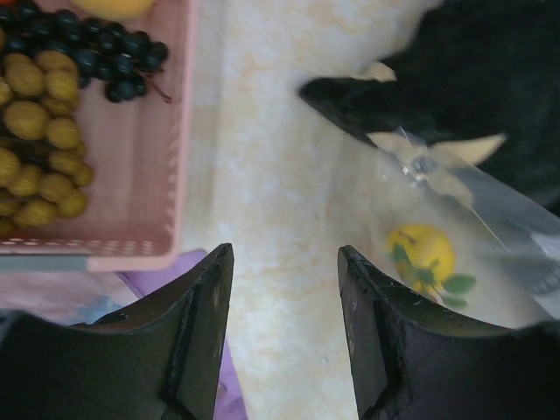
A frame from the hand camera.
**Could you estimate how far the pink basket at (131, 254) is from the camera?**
around 268 millimetres

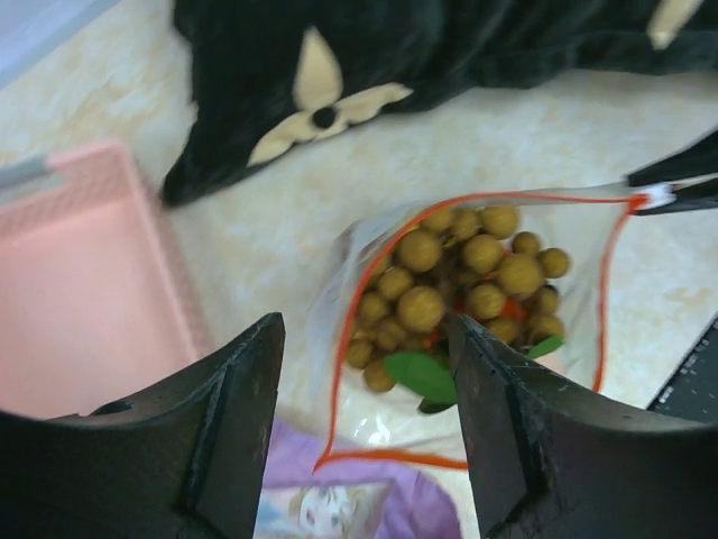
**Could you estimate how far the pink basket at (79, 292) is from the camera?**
around 417 millimetres

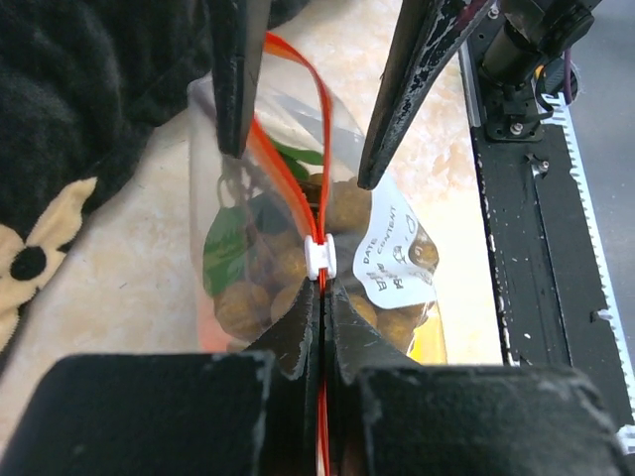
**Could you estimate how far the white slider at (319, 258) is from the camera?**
around 133 millimetres

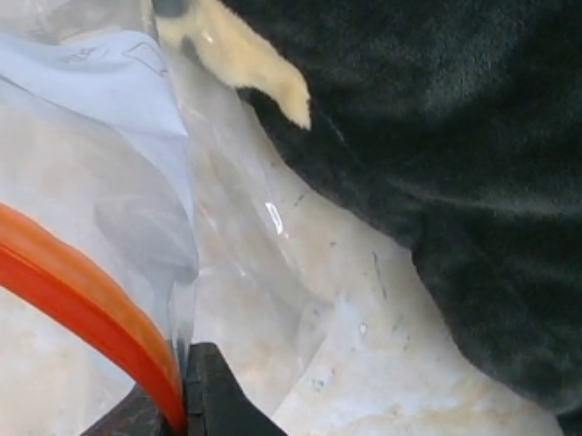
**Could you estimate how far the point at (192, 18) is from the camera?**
around 292 millimetres

